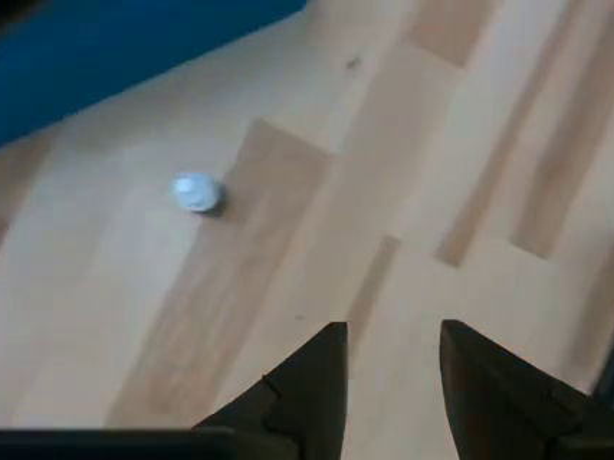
**Question:** How far left or right of the fingertips is the small bottle near [197, 187]?
**Answer:** Looks like 81 mm left.

**Question:** Seen from my wrist camera, is the small bottle near [197, 187] above or below my line, and how far?
**Answer:** It's 16 mm up.

**Question:** Would moving the gripper 200 mm in its pointing direction leave it still before the small bottle near [197, 187]?
**Answer:** No

